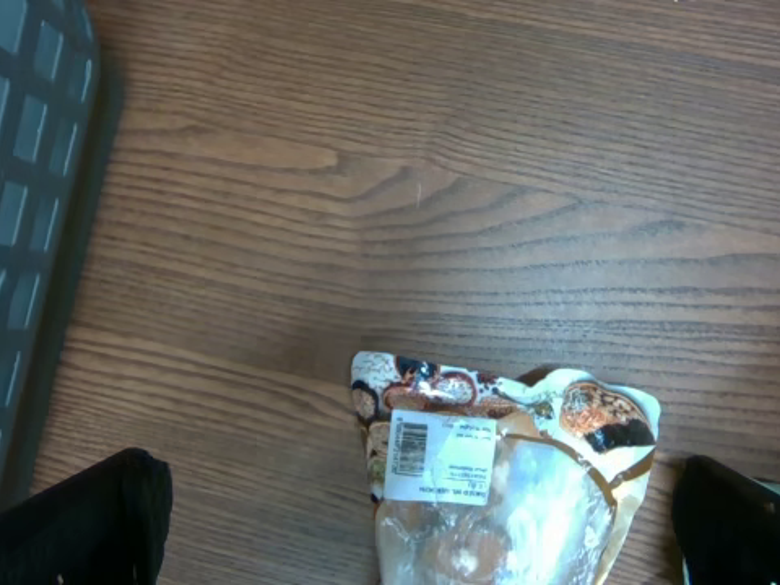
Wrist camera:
Tell me the width of the white label at x=439, y=446 in the real world. Roughly is fine.
46 mm

What's the z-distance of the packet at x=507, y=462 from the camera? Roughly is fine.
248 mm

Camera distance of the white label at x=439, y=446? Roughly is fine.
240 mm

